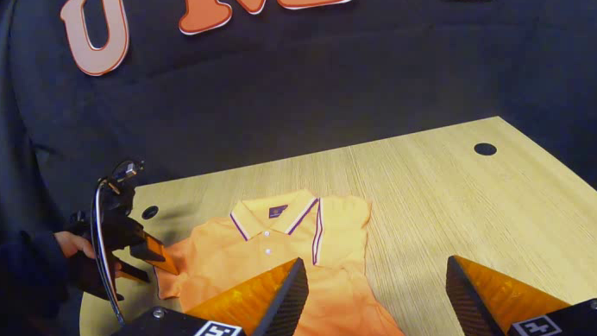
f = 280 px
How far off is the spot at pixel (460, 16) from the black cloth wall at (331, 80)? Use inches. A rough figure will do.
approx. 12 inches

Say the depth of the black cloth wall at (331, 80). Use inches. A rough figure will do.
approx. 21 inches

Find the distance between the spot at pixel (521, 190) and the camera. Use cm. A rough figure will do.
approx. 38 centimetres

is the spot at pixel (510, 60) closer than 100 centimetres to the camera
yes

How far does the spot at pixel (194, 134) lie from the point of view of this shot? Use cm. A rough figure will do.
approx. 64 centimetres

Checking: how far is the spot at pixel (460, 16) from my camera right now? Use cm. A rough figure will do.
approx. 41 centimetres

